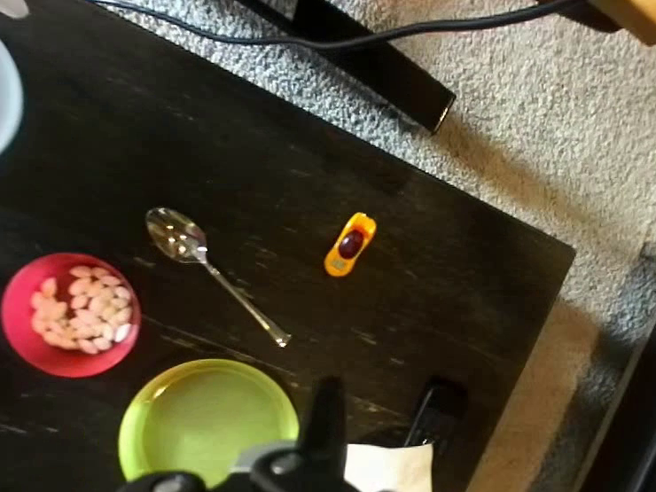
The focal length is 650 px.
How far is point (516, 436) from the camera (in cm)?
128.3
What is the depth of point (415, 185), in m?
0.727
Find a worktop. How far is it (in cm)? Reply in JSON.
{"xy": [450, 296], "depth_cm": 76.1}
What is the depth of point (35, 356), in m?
0.657
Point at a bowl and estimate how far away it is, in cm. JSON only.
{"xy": [19, 319], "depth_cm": 64.5}
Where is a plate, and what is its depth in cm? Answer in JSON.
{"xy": [209, 416], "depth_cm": 72.9}
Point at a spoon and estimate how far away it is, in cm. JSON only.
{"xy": [197, 253], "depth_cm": 67.2}
